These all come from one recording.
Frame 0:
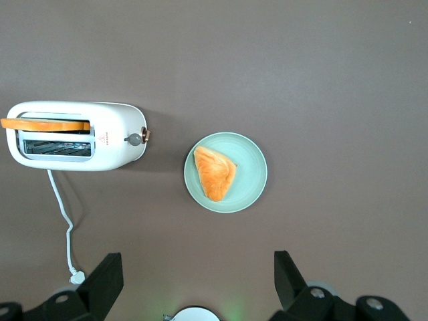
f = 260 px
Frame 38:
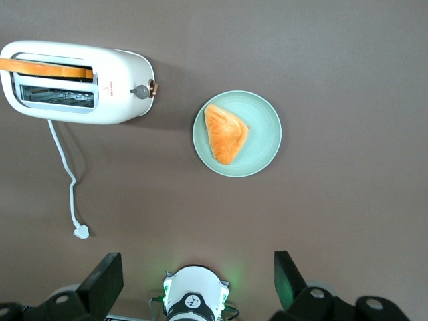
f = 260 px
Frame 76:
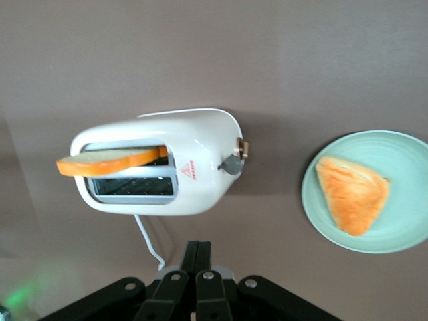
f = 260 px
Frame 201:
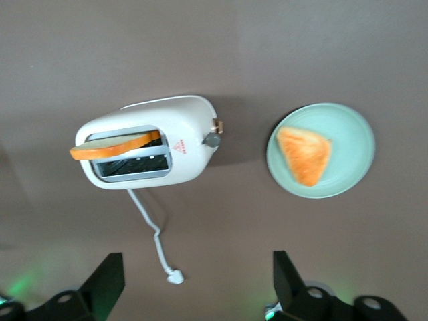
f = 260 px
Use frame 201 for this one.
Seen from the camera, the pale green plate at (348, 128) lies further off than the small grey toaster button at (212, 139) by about 8.4 centimetres.
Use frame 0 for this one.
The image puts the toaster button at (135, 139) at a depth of 49.5 centimetres.
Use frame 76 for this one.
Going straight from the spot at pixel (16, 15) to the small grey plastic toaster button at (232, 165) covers 56.8 centimetres.
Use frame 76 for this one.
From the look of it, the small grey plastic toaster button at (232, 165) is 32.0 centimetres from the camera.
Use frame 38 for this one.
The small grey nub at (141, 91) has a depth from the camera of 44.8 centimetres.
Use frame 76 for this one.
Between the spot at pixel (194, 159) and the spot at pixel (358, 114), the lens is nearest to the spot at pixel (194, 159).
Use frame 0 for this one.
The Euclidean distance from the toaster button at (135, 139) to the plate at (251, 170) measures 28.4 centimetres.
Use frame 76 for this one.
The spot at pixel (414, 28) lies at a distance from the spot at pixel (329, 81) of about 12.0 centimetres.
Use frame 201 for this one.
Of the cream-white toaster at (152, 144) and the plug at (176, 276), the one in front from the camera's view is the cream-white toaster.
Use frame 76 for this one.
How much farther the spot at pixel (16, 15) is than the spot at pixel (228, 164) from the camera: 20.7 centimetres.
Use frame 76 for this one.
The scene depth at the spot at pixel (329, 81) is 38.8 centimetres.
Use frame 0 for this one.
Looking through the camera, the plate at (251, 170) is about 63.3 centimetres away.
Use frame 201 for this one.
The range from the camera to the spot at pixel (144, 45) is 51.7 centimetres.
